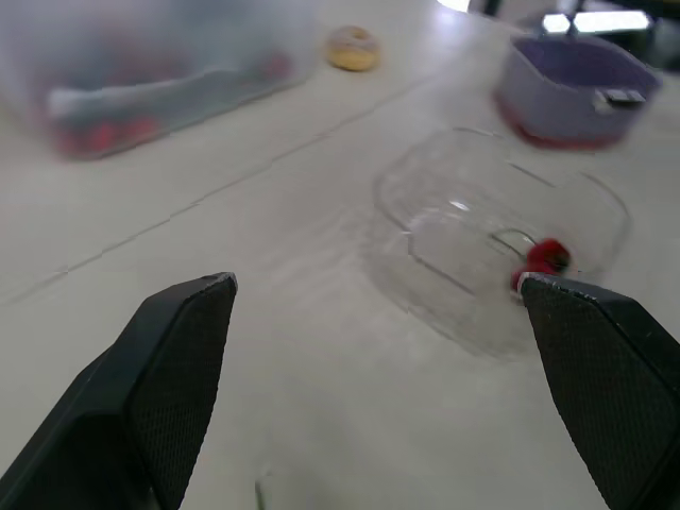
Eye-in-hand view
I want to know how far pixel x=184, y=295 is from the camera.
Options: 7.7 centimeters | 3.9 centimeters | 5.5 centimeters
7.7 centimeters
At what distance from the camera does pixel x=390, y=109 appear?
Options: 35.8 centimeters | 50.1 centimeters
50.1 centimeters
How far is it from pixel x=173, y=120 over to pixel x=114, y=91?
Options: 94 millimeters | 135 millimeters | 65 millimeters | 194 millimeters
65 millimeters
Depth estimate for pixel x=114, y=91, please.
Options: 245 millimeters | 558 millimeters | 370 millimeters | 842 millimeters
370 millimeters
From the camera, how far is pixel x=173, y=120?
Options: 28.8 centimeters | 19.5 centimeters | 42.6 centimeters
42.6 centimeters
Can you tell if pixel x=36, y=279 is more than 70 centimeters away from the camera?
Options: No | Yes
No
